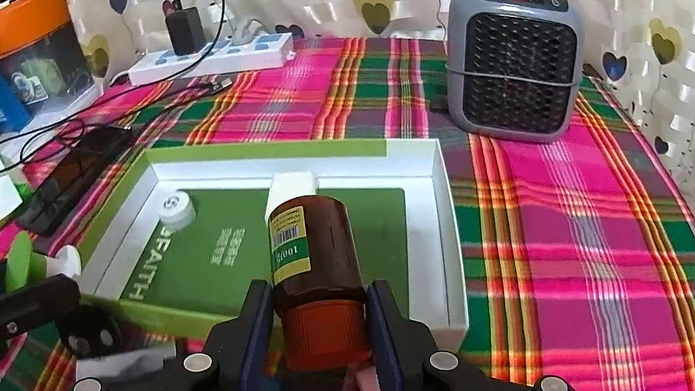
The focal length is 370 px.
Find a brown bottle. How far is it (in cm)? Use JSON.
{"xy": [319, 292], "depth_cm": 10.9}
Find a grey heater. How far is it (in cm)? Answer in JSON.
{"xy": [515, 41], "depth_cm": 23.5}
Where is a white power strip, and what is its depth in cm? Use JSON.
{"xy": [265, 52], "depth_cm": 45.5}
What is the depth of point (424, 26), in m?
0.488
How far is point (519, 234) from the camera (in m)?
0.222
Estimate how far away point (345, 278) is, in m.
0.112
